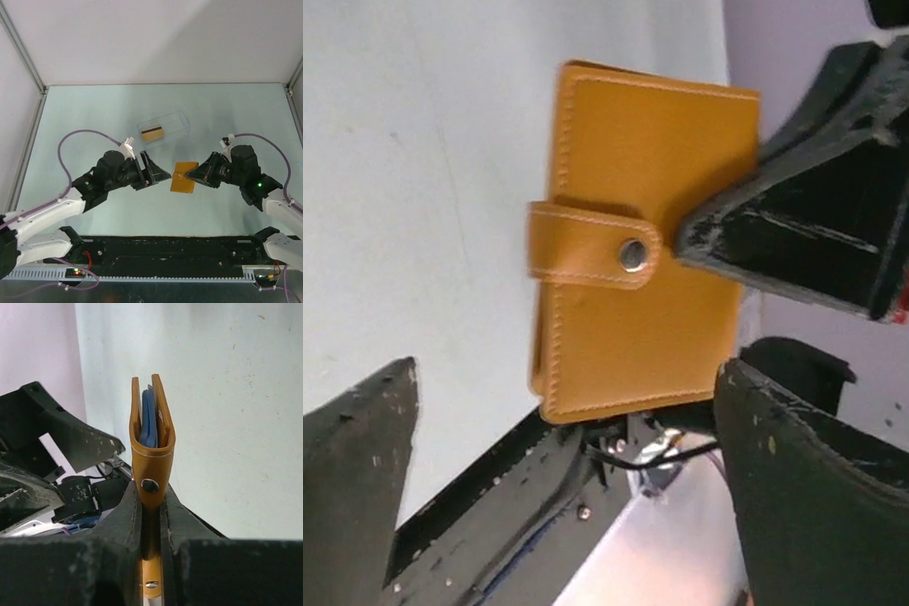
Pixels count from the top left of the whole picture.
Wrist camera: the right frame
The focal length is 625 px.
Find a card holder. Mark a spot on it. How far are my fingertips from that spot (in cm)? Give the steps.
Where the fingertips would meet: at (566, 377), depth ≈ 14.9 cm
Card holder: at (636, 153), depth ≈ 18.5 cm
Forward = object depth − fingertip depth = 18.5 − 14.9 = 3.6 cm
Right of the fingertips ≈ 2.0 cm
Down from the fingertips ≈ -6.2 cm
Total distance = √(forward² + right² + down²) = √(3.6² + 2.0² + (-6.2)²) = 7.4 cm
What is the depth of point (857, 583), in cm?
7.7
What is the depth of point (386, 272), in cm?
29.8
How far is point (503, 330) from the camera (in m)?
0.37
